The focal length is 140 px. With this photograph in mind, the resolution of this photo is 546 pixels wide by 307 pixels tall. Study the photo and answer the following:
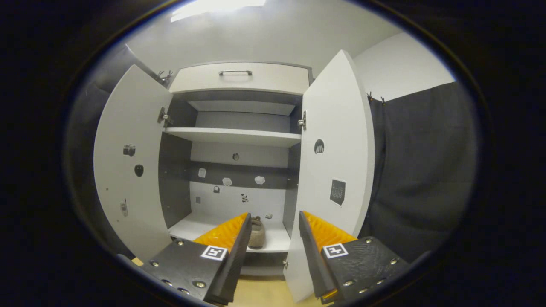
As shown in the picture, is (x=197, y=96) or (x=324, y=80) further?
(x=197, y=96)

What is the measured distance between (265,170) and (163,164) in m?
0.448

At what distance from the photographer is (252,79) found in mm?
378

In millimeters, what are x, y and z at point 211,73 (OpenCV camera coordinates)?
(-220, -333, 364)

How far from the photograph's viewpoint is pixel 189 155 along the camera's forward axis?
586 mm

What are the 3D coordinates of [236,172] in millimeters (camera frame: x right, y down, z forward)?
(-177, 84, 626)

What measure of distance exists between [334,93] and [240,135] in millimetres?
310

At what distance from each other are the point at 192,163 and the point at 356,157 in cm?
68.2

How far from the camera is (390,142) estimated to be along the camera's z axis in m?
0.705

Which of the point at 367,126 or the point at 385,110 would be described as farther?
the point at 385,110

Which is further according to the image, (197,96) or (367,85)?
(367,85)

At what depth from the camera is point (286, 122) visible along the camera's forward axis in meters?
0.663

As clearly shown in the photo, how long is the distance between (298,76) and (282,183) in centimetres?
53.2

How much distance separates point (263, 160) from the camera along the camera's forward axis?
645mm

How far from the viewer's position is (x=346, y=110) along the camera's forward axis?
180 millimetres

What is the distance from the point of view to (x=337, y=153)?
0.672ft

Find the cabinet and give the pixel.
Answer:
[239,136]

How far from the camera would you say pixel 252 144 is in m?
0.617
